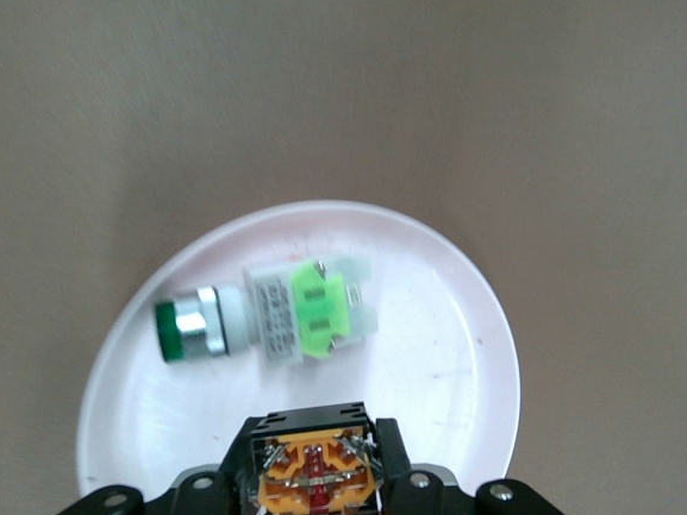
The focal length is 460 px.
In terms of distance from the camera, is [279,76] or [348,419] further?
[279,76]

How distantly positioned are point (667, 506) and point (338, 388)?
9.32 inches

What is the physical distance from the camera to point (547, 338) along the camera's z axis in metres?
0.241

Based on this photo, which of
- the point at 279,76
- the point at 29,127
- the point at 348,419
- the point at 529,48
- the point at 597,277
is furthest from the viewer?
the point at 597,277

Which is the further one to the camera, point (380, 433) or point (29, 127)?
point (29, 127)

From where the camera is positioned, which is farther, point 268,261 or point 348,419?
point 268,261

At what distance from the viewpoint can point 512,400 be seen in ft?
0.720

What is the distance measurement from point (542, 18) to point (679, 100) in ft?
0.338

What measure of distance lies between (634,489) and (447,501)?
0.752 ft

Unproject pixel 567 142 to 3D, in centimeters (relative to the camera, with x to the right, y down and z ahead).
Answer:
(11.7, -6.0, 23.9)

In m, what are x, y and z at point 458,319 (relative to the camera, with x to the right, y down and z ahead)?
(0.055, 0.030, 0.218)

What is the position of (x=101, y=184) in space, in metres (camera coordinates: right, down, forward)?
(-0.090, -0.027, 0.174)

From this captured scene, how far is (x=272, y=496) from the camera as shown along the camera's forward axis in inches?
4.77

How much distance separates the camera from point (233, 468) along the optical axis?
0.413 ft

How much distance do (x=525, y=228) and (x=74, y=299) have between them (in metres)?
0.205

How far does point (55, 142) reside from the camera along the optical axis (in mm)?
168

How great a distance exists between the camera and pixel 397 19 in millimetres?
207

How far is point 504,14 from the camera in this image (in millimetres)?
223

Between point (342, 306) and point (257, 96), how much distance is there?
0.092 metres

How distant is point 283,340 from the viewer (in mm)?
169

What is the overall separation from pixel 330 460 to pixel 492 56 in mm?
196

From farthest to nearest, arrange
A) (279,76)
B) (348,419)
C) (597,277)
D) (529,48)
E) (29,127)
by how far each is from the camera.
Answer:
(597,277) > (529,48) > (279,76) > (29,127) > (348,419)

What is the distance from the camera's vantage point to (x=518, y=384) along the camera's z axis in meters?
0.218
